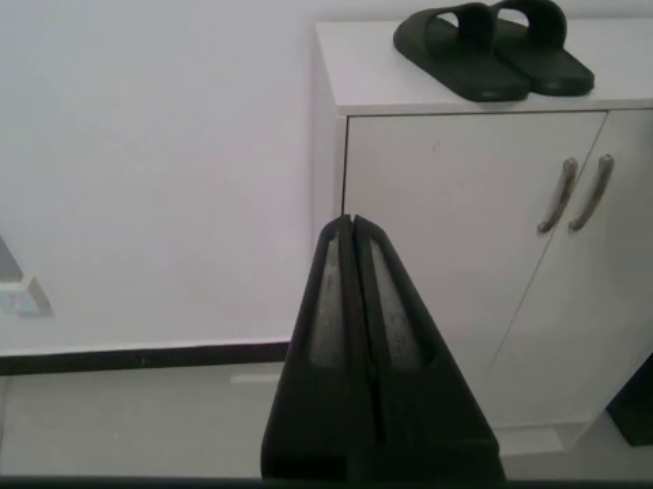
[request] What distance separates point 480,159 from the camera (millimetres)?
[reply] 397 mm.
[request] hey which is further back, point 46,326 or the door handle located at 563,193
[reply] Point 46,326.
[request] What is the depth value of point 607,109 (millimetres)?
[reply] 387 mm.
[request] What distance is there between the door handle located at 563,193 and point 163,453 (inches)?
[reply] 31.3 in.
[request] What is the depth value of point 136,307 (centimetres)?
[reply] 82.2 cm.
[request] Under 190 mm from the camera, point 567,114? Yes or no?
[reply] No.
